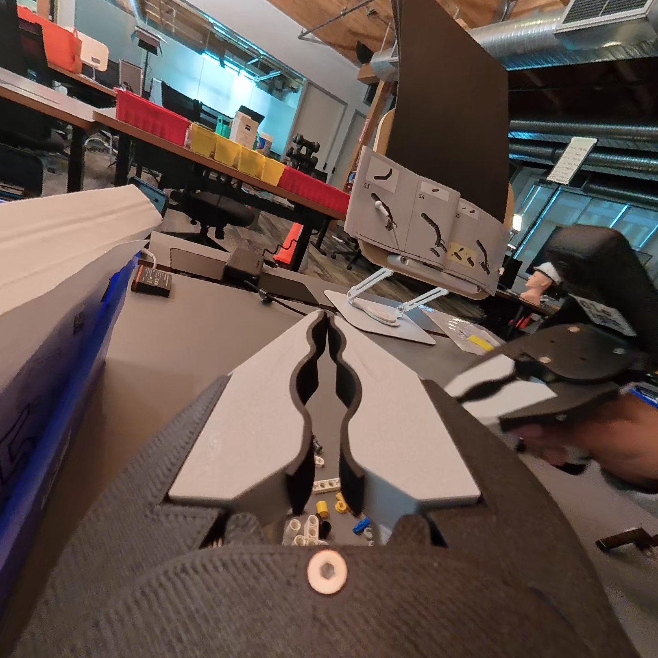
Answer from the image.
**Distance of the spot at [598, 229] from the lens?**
approximately 19.6cm

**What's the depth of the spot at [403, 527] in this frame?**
approximately 5.7cm

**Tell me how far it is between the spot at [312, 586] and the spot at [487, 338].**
approximately 100.3cm

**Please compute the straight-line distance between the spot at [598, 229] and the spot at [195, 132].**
approximately 170.8cm

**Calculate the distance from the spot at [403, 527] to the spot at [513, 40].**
approximately 457.5cm

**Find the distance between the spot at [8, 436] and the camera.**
approximately 11.2cm

